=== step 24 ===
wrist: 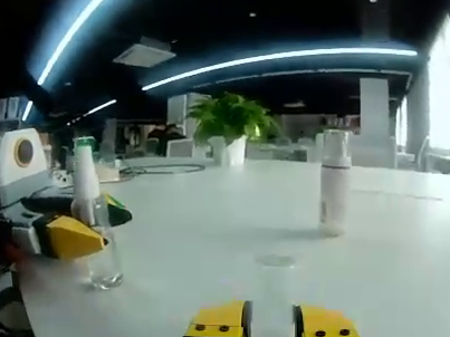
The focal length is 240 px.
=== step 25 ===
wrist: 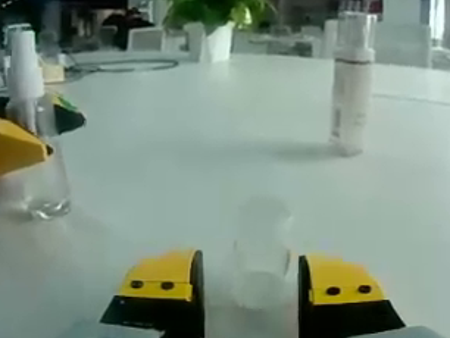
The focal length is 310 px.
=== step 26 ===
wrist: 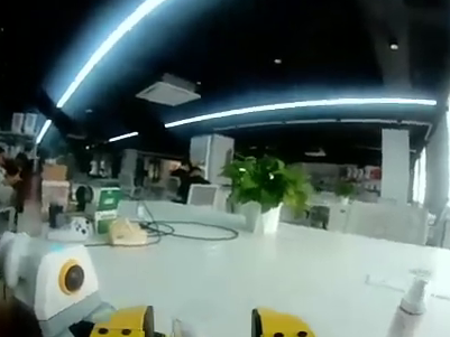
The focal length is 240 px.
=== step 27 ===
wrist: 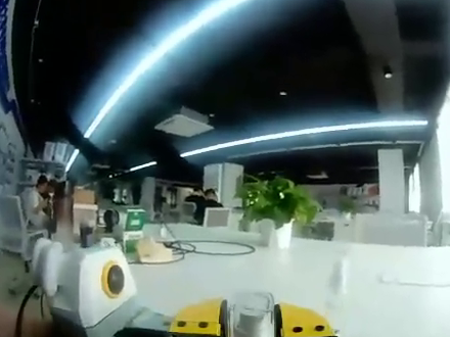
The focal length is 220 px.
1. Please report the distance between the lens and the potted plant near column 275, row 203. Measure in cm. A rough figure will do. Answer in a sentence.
It's about 84 centimetres away.
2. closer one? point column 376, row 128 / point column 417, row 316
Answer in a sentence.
Point column 417, row 316 is closest.
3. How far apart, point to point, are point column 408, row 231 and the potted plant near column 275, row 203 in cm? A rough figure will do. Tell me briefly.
Best guess: 77 centimetres.
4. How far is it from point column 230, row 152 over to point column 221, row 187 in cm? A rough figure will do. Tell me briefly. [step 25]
Looks like 6 centimetres.
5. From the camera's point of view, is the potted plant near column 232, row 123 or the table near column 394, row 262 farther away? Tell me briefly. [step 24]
Farther: the potted plant
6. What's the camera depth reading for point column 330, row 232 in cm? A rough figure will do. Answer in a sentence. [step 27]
Point column 330, row 232 sits about 276 centimetres away.
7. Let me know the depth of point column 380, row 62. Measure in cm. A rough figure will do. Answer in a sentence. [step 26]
I'd say 240 centimetres.
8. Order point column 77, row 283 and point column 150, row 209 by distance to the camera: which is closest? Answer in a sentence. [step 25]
It's point column 77, row 283.
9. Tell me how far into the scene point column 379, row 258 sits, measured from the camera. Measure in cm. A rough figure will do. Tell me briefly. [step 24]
Approximately 18 centimetres.
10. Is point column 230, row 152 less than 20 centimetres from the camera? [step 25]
no
